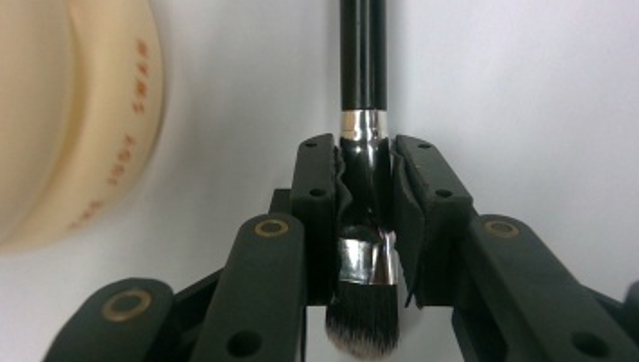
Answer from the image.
Question: depth of pixel <67, 105>
Answer: 8.2 centimetres

Question: 4 centimetres: is the makeup brush at <364, 150> farther than that from the camera? Return a boolean.
Answer: true

Question: I want to know how far pixel <330, 226> is from the camera.
Answer: 7.9 centimetres

Question: If I'm looking through this camera, how far away is pixel <206, 224>?
Answer: 12.5 centimetres

Question: In three-dimensional space, how far apart are the makeup brush at <364, 150> and pixel <67, 105>?
Answer: 6.4 centimetres

